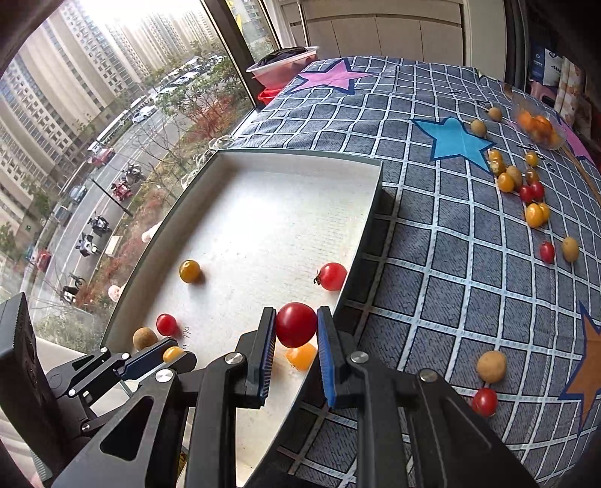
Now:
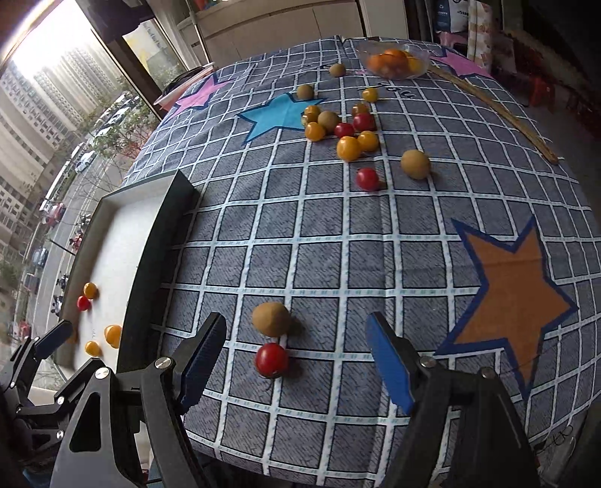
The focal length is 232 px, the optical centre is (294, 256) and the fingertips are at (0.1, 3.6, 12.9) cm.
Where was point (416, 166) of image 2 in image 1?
[573, 252]
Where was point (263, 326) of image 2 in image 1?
[494, 373]
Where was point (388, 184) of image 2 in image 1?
[554, 260]
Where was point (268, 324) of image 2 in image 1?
[499, 372]
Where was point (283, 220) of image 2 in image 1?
[492, 267]
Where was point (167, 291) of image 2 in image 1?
[358, 312]
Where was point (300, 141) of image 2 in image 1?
[490, 185]
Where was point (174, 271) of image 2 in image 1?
[370, 289]
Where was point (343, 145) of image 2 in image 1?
[533, 212]
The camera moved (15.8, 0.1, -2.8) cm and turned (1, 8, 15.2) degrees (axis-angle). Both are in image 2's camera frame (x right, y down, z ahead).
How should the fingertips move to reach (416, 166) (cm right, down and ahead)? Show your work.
Match in image 1: (573, 252)
Lens distortion: too large to triangulate
Depth ≈ 16.4 cm
Right of the camera ≈ 10.2 cm
Down from the camera ≈ -7.5 cm
From the fingertips = (right, down, depth) − fingertips = (10.2, -7.5, 16.4) − (0.1, 3.6, 12.9) = (10.1, -11.1, 3.5) cm
Would the fingertips close on that exact spot? no
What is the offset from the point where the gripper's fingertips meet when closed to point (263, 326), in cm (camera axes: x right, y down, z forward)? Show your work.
Match in image 1: (494, 373)
Lens distortion: too large to triangulate
Depth ≈ 14.2 cm
Right of the camera ≈ -2.0 cm
Down from the camera ≈ 4.4 cm
From the fingertips = (right, down, depth) − fingertips = (-2.0, 4.4, 14.2) − (0.1, 3.6, 12.9) = (-2.1, 0.8, 1.3) cm
Would the fingertips close on that exact spot? maybe
